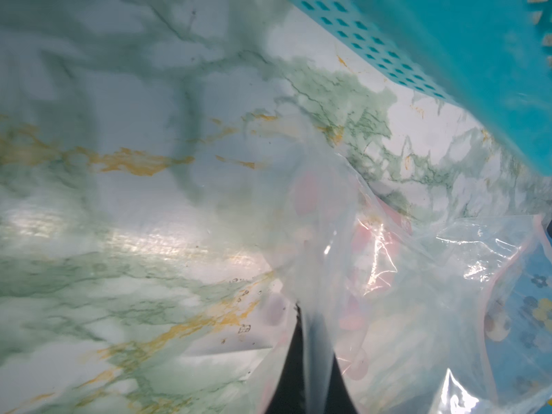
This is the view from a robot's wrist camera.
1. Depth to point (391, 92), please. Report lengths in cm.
15.8 cm.
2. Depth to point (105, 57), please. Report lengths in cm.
9.6 cm.
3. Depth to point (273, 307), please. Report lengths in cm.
18.5 cm.
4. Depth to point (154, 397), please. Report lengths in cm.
16.6 cm.
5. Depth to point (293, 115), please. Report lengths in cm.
13.5 cm.
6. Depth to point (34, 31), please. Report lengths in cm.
8.7 cm.
